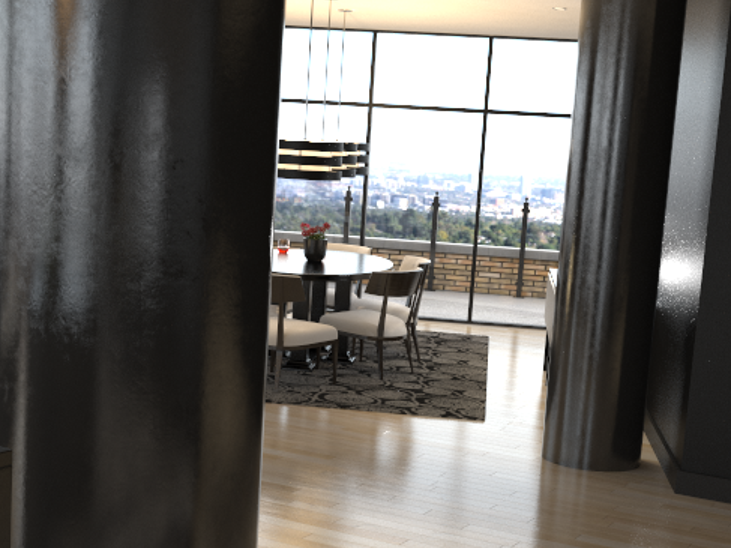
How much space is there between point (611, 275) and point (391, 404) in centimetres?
206

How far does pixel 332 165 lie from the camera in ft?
30.0

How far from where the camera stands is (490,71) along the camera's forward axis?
12.7 metres

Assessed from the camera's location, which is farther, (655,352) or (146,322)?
(655,352)

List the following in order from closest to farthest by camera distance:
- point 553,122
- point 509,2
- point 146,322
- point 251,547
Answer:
point 146,322, point 251,547, point 509,2, point 553,122

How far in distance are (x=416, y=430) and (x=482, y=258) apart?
5.08 meters

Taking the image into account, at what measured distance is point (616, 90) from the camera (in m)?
7.05

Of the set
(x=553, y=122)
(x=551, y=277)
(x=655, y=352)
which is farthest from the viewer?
(x=553, y=122)

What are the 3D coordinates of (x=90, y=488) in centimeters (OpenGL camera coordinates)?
(-81, -63, -384)

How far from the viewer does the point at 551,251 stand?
1280 centimetres

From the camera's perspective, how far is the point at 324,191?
13000 mm

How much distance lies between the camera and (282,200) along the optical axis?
42.8ft

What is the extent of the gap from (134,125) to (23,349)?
726mm

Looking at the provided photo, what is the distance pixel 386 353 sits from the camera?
10.7 metres

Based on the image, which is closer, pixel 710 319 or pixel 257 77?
pixel 257 77

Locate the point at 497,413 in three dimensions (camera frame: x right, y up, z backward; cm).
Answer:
(86, -91, -864)

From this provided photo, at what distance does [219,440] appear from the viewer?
3.99 m

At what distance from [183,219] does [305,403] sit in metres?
4.76

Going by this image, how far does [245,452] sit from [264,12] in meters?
1.33

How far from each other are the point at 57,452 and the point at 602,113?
413cm

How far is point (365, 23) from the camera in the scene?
12.1 m

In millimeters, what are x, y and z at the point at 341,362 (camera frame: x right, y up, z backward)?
(-184, -675, -10054)

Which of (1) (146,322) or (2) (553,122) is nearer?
(1) (146,322)
